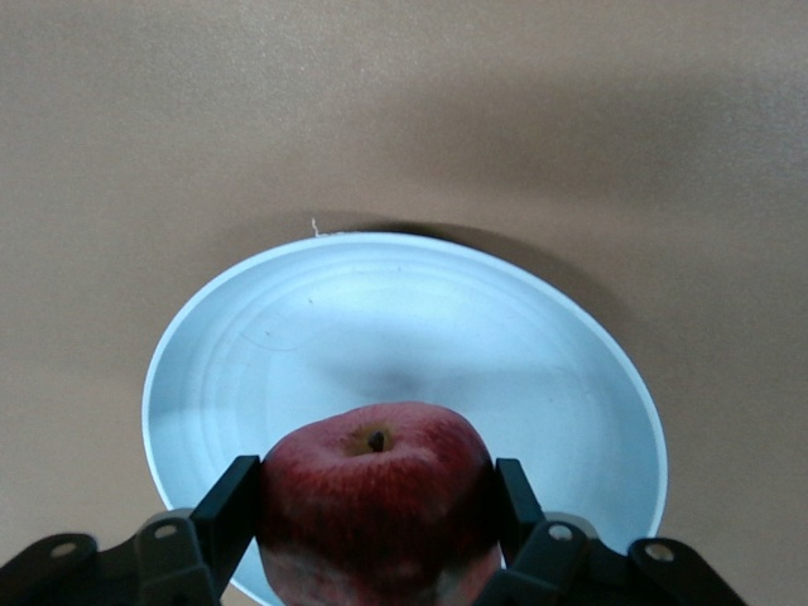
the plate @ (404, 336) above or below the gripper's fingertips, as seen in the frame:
above
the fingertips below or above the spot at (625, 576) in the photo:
above
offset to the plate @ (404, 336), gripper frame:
right: 9 millimeters; up: 50 millimeters; forward: 22 millimeters
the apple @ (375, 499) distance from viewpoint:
126 millimeters
